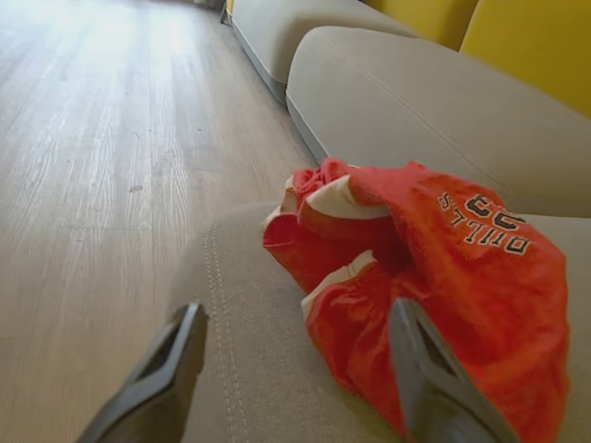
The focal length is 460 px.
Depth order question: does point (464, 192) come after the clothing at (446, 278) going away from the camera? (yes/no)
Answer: Yes
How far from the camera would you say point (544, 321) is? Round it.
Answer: I'd estimate 22 cm.
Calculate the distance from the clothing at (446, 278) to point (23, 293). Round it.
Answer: Roughly 75 cm in a straight line.
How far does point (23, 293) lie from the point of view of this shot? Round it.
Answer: It's 75 cm away.
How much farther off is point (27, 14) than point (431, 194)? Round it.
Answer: Roughly 195 cm farther from the camera.
